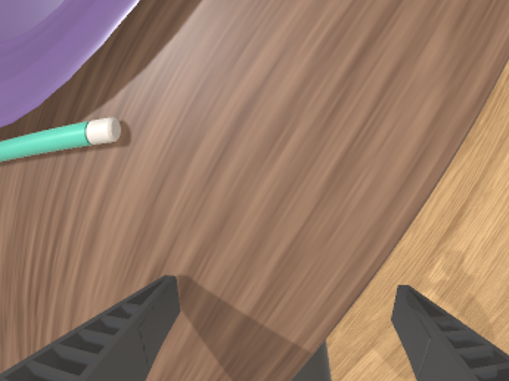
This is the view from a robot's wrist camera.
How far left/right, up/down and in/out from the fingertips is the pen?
Left: 9.2 cm, up: 6.3 cm and back: 0.3 cm.
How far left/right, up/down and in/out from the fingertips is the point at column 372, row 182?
Right: 3.1 cm, up: 4.3 cm and forward: 0.5 cm.
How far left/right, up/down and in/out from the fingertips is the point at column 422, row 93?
Right: 4.8 cm, up: 7.6 cm and forward: 0.6 cm.
